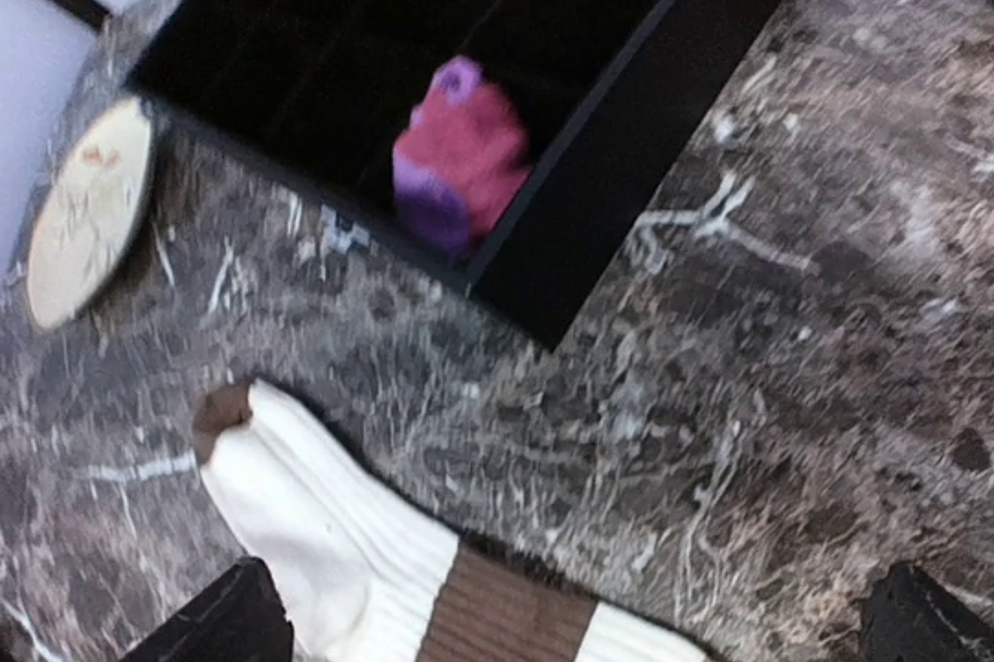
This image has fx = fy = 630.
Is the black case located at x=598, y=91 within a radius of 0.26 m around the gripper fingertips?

yes

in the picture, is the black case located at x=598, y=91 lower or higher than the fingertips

higher

